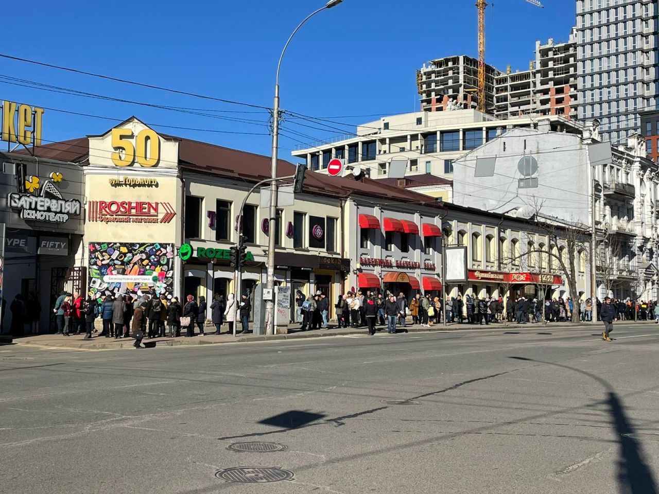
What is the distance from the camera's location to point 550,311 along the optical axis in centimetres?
5094

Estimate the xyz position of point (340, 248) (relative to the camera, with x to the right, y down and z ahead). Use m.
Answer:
(0.59, 0.10, 41.78)

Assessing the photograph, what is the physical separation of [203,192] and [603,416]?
2702 centimetres

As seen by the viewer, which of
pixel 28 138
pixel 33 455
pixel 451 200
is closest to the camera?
pixel 33 455

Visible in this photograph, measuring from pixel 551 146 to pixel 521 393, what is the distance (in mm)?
58478

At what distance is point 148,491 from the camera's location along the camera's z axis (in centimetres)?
595

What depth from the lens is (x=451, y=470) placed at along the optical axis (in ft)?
22.4

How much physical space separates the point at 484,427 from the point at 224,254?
27.0 m

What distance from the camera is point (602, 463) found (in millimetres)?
7211

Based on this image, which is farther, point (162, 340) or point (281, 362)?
point (162, 340)

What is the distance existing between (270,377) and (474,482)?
302 inches

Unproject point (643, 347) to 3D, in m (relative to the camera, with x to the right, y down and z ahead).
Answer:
(9.58, 3.07, 22.66)

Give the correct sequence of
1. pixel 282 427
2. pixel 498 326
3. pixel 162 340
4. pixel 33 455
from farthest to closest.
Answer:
1. pixel 498 326
2. pixel 162 340
3. pixel 282 427
4. pixel 33 455

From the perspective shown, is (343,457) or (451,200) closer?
(343,457)

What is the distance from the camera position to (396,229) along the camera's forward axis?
4450 centimetres

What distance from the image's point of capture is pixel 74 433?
8.15m

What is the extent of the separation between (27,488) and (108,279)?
27.1 m

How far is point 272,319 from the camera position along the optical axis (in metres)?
28.6

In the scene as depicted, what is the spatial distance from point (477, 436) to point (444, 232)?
139ft

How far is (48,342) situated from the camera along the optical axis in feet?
84.1

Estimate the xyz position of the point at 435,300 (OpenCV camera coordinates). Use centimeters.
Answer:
(592, 297, 4131)

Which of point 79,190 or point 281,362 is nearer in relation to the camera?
point 281,362

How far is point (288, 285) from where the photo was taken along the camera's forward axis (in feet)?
125
